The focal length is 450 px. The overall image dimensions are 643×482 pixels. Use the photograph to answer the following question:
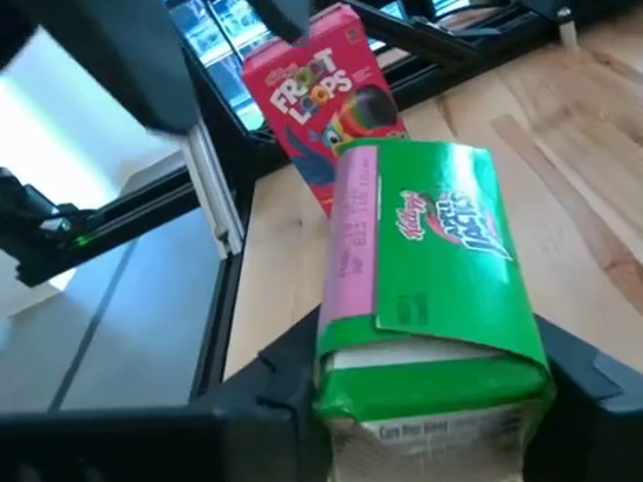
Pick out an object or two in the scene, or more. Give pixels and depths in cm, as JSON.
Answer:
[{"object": "red box", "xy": [333, 94], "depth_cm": 26.1}]

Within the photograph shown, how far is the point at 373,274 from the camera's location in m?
0.078

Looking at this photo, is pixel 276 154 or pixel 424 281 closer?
pixel 424 281

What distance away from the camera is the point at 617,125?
0.256 meters

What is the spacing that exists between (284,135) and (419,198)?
0.195m

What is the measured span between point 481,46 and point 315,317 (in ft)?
1.206

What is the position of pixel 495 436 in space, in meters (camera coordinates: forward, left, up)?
(0.072, -0.029, -0.033)

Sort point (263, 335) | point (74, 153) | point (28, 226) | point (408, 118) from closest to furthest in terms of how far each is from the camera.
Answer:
point (263, 335), point (408, 118), point (28, 226), point (74, 153)

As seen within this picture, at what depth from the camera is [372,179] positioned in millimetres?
96

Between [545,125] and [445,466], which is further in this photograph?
[545,125]

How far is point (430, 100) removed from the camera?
40.0cm

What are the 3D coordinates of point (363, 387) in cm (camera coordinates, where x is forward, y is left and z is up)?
(6.8, -0.7, -2.2)

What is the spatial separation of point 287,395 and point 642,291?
18.3cm

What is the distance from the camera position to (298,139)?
27.5 centimetres

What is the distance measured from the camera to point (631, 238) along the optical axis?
0.648 ft

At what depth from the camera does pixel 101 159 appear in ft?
9.981

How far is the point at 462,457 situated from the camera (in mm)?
75

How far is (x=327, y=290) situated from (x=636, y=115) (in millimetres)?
272
